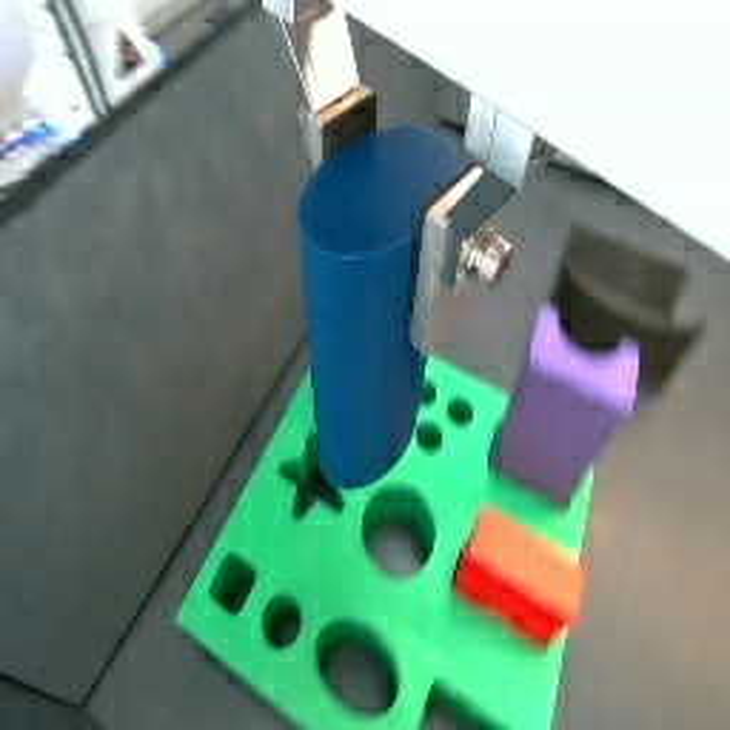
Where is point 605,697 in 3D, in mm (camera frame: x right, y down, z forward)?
(176, 175, 312)

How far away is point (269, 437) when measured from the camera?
0.411 metres

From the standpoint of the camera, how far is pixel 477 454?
34.4 centimetres

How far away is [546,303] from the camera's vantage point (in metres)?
0.483

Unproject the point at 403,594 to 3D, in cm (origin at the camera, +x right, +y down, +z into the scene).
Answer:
(3.1, 11.3, 29.7)

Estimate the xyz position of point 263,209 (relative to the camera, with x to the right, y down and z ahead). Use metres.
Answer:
(-0.090, -0.116, 0.435)

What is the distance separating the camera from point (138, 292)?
0.353 m

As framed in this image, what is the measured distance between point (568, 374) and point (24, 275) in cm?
35.6

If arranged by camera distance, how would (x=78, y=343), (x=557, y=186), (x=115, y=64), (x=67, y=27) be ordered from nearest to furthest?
(x=78, y=343) < (x=67, y=27) < (x=115, y=64) < (x=557, y=186)

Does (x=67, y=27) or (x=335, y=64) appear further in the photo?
(x=67, y=27)

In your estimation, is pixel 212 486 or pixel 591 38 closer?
pixel 591 38

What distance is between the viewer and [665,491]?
1.257 ft

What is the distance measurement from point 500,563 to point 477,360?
0.219m

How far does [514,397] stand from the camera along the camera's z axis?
28.8 centimetres

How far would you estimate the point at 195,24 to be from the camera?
0.912 metres

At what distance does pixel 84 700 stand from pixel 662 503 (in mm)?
468

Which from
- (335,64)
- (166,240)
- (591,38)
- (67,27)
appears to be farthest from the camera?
(67,27)

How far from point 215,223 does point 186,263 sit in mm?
40

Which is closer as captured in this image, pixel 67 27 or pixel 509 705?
pixel 509 705

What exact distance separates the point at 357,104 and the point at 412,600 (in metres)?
0.239

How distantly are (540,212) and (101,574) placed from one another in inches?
21.27

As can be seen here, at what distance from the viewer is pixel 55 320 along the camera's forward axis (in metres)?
0.313

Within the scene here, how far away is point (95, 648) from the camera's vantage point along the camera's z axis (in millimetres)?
317
